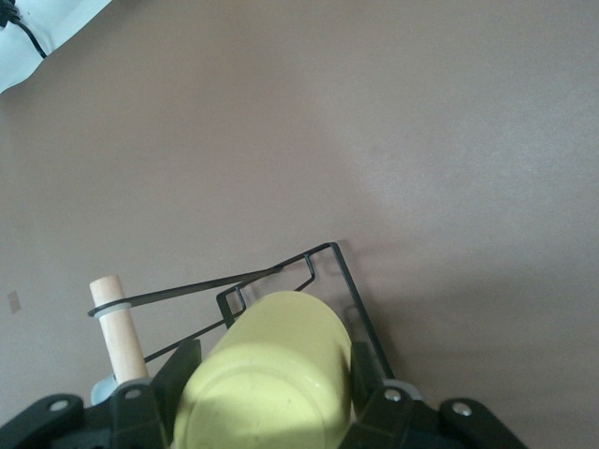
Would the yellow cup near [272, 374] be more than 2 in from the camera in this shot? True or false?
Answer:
true
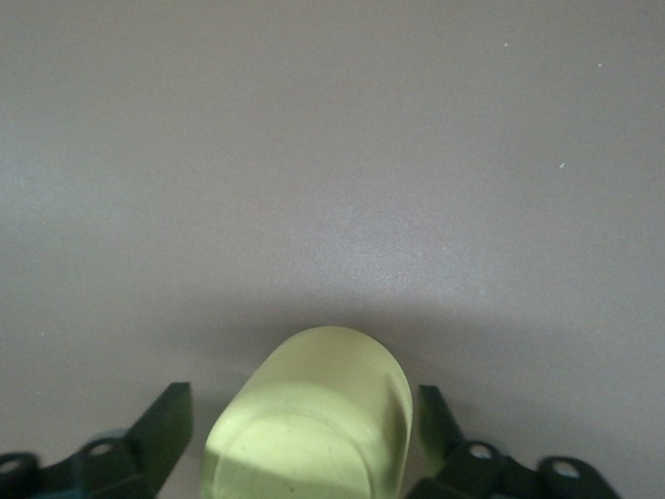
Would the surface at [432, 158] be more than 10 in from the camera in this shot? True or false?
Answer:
false
